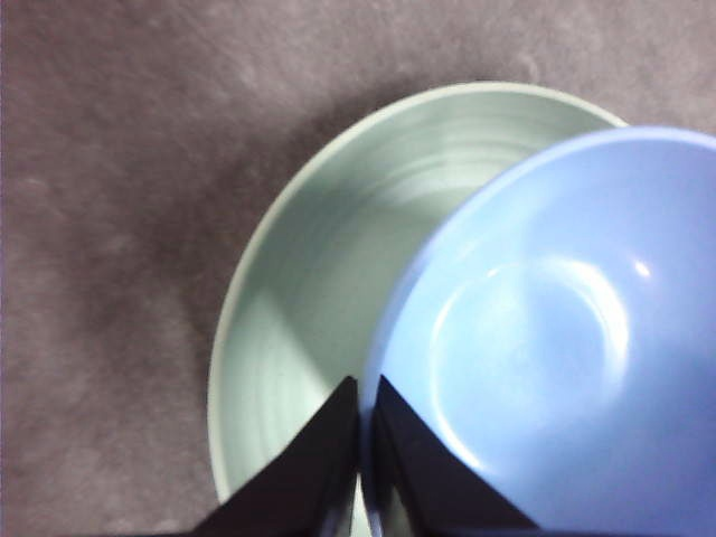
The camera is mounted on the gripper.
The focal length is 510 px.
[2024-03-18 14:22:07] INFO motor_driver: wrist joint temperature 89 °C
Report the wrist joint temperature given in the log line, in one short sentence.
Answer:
The wrist joint temperature is 89 °C.
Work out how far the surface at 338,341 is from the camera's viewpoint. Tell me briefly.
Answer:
I'd estimate 17.3 cm.
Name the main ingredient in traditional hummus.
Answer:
Chickpeas.
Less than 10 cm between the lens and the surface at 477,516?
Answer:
Yes.
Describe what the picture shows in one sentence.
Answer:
A blue bowl is held by dark gripper fingers above a pale green dish on a mottled brownish-grey surface.
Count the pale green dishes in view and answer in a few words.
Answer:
One pale green dish.
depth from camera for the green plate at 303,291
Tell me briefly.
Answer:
Depth: 16.9 cm.
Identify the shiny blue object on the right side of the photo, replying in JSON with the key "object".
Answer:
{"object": "bowl"}
